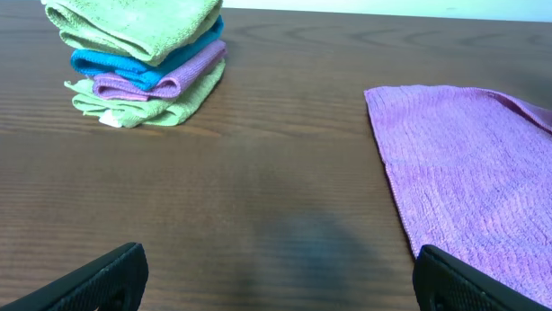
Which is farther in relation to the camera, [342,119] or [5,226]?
[342,119]

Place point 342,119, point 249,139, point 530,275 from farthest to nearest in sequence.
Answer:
point 342,119, point 249,139, point 530,275

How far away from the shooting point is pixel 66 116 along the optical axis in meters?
0.324

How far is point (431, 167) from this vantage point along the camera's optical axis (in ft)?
0.961

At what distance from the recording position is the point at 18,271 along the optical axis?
0.209m

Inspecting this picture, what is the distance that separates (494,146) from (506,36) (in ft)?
1.133

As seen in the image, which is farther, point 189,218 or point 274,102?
point 274,102

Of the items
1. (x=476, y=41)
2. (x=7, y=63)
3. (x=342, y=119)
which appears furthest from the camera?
(x=476, y=41)

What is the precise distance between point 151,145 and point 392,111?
0.276 m

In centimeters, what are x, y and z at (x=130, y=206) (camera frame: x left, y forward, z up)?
(12.4, 25.0, -4.4)

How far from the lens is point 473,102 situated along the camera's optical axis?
1.253 ft

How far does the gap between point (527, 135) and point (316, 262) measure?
1.014ft

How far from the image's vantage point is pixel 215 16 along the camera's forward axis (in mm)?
342

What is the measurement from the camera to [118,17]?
26.3 centimetres

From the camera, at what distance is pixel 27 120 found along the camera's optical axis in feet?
1.036

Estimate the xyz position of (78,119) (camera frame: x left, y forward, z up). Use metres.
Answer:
(0.218, 0.321, 0.039)

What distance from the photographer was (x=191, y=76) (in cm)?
30.3

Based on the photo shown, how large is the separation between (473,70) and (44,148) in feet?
1.859

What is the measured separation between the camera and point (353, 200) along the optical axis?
265mm

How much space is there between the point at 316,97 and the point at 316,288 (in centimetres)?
23.4

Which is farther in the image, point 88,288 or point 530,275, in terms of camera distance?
point 530,275

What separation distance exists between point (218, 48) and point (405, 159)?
0.847 ft

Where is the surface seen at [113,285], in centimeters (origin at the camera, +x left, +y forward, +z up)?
(4.3, 7.8, -3.5)
